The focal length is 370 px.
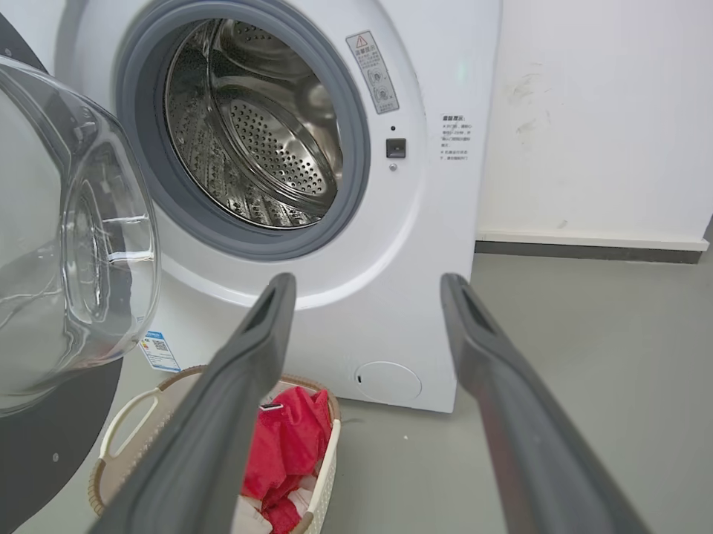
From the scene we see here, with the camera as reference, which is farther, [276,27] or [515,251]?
[515,251]

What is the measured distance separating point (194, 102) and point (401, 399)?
2.347 ft

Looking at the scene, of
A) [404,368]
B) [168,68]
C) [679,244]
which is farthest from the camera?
[679,244]

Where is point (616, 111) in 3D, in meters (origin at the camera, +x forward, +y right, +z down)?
(0.827, 0.606, -0.363)

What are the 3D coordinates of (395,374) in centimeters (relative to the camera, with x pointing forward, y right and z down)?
(60.2, 6.3, 17.5)

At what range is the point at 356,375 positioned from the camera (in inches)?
24.62

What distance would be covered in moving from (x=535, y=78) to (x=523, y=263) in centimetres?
47.9

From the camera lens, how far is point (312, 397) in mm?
544

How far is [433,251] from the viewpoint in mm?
457

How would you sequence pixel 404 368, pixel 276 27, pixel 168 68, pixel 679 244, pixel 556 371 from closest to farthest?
pixel 276 27 < pixel 168 68 < pixel 404 368 < pixel 556 371 < pixel 679 244

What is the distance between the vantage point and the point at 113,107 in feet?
1.54

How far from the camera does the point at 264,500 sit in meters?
0.48

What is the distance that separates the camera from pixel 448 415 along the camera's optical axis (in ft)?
2.16

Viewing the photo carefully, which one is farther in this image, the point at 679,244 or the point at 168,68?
the point at 679,244

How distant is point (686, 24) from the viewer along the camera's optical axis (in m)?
0.71

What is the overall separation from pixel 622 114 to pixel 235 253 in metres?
0.91

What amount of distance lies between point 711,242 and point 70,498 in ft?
5.41

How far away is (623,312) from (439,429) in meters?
0.55

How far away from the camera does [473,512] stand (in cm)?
52.5

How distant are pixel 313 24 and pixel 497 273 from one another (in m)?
0.82

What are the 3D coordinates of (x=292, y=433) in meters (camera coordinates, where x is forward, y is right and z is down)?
(0.510, -0.088, 0.231)

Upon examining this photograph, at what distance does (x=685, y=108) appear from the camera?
0.79 meters

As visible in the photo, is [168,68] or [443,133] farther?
[168,68]
